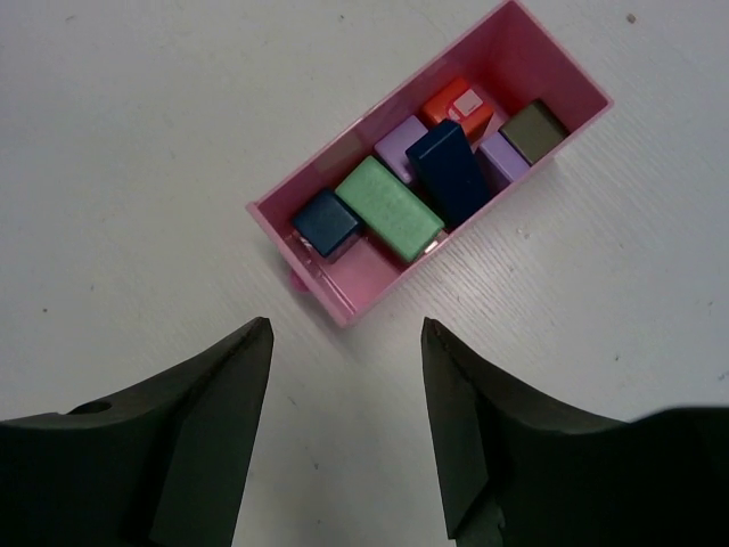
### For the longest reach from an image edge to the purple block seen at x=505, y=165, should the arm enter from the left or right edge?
left

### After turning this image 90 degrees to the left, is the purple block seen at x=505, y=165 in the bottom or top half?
top

